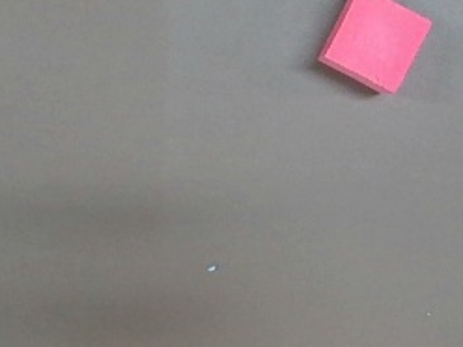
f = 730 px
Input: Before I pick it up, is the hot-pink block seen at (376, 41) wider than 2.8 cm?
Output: Yep
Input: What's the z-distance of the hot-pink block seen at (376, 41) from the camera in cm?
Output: 54.2
